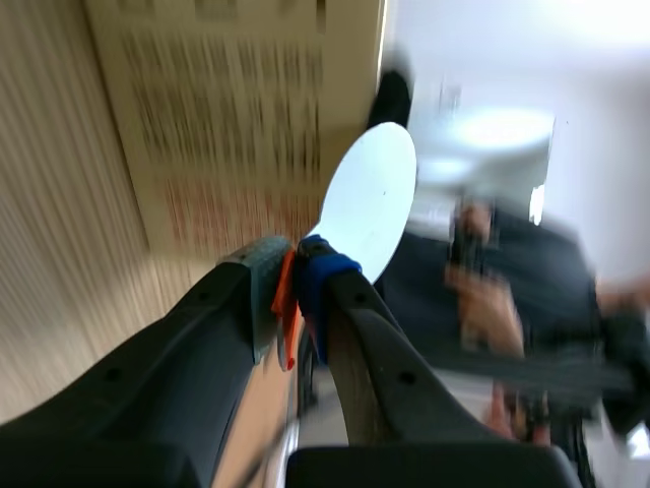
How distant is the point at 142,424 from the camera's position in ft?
0.19

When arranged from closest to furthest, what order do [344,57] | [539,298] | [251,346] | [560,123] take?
[251,346] < [344,57] < [539,298] < [560,123]

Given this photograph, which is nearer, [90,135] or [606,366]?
[90,135]

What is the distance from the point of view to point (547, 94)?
245.8 centimetres

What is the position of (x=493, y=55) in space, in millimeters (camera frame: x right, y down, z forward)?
(950, -1090, 2303)

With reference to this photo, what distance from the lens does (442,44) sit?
2.29 m

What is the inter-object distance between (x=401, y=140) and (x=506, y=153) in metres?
2.85

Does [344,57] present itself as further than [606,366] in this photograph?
No

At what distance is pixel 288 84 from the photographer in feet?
0.44

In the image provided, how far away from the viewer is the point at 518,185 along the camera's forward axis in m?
2.75

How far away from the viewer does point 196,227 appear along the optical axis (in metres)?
0.18

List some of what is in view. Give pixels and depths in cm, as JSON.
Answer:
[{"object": "white disc", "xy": [370, 198], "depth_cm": 16.1}]

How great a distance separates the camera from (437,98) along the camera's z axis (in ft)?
8.62

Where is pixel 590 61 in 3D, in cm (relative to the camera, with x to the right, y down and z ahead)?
(143.6, -99.5, 216.6)

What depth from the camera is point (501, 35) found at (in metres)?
2.08

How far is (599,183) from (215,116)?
2864mm

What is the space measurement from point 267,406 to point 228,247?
1.378 feet
